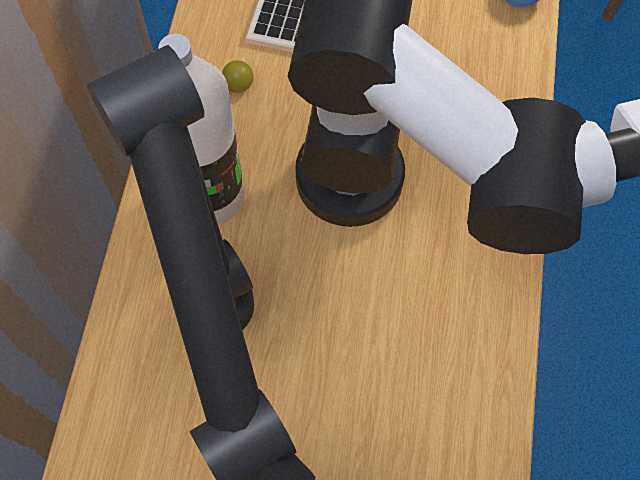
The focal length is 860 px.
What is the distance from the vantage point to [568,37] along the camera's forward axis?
7.238 feet

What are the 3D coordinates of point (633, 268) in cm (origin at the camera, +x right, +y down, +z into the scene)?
(71.4, 6.5, 195.0)

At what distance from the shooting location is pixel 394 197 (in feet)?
3.473

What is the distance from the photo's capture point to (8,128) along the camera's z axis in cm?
123.3

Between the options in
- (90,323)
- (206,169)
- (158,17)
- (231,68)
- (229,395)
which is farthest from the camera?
(158,17)

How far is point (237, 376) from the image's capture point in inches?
27.64

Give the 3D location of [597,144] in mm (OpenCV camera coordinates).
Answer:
(257, -88, 793)

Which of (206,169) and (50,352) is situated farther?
(50,352)

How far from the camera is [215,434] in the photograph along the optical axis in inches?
27.86

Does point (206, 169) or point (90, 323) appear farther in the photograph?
point (90, 323)

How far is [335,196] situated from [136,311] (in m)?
0.279

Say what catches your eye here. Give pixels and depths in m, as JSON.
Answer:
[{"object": "ball", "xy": [238, 76], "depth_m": 1.119}]

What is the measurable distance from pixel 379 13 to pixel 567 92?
1472 millimetres

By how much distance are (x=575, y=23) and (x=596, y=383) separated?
95.4cm

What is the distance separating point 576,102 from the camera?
2127 millimetres

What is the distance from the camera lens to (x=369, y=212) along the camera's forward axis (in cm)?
104.8

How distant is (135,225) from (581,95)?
56.01 inches

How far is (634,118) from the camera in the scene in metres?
0.835
